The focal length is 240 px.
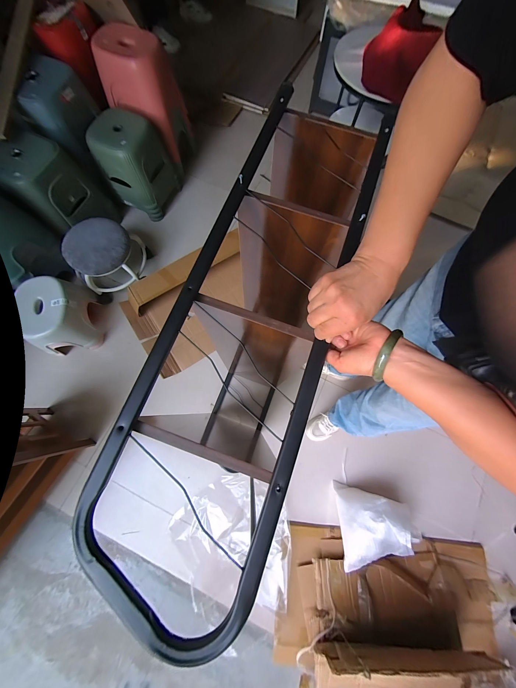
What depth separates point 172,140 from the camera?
132.3 centimetres

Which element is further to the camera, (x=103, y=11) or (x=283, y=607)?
(x=103, y=11)

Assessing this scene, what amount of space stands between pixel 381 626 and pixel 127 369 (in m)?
1.446

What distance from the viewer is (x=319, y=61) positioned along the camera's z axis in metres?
1.476

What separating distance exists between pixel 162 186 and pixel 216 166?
441 mm

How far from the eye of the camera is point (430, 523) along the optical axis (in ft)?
3.517

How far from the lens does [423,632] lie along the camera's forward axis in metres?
0.881

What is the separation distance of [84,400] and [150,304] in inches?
21.58

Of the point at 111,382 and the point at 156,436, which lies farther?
the point at 111,382

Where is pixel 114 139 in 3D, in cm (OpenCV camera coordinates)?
(-63.9, -91.1, 107.8)

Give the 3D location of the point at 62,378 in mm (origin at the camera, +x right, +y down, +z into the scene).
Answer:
(-1201, 213, 1483)

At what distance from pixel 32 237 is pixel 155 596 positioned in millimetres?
1536

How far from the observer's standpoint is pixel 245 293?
1182 millimetres

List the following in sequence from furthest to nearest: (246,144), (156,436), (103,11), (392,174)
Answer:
1. (246,144)
2. (103,11)
3. (156,436)
4. (392,174)

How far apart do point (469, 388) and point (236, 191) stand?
0.436 meters

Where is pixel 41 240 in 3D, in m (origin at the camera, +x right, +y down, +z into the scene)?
(-0.942, -0.450, 1.052)

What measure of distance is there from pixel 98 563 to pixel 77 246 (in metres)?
1.219

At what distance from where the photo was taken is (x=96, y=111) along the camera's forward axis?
1133mm

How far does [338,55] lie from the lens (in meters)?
1.048

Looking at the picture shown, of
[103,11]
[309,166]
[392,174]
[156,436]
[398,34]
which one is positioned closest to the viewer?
[392,174]

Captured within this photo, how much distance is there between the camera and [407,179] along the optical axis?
0.822 ft

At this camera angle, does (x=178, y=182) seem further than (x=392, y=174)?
Yes

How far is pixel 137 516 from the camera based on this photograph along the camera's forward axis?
1.030 metres
